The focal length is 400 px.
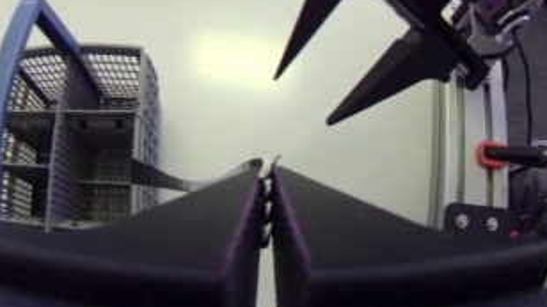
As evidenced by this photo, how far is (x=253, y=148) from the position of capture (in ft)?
1.436

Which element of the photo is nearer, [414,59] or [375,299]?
[375,299]

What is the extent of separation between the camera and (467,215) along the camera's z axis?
1.270 feet

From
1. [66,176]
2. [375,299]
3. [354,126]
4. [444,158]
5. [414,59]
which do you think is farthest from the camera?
[354,126]

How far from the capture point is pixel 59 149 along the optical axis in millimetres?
304

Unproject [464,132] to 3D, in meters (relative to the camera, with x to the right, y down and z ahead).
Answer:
(0.217, -0.016, 0.425)

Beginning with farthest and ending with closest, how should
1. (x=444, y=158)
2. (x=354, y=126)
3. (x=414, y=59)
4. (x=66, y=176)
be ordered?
(x=354, y=126)
(x=444, y=158)
(x=66, y=176)
(x=414, y=59)

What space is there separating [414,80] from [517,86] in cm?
139.6

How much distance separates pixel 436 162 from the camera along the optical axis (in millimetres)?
443

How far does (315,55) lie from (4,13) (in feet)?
1.450

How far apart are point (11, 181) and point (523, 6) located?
540 millimetres

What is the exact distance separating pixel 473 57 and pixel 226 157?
275mm

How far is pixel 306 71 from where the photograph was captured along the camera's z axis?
47.0cm

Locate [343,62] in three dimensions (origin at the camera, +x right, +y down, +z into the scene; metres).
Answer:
(0.086, -0.109, 0.478)

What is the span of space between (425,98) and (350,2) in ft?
0.537

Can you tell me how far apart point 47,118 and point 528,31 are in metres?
1.786

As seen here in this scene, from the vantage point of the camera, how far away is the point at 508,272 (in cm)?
4.4

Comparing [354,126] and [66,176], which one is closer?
[66,176]

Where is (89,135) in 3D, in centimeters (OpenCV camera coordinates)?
(-17.2, -1.1, 35.2)

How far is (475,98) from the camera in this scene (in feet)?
1.434

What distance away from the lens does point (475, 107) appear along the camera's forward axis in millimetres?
434

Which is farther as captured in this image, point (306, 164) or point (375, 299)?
point (306, 164)

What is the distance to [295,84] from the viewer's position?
0.465m
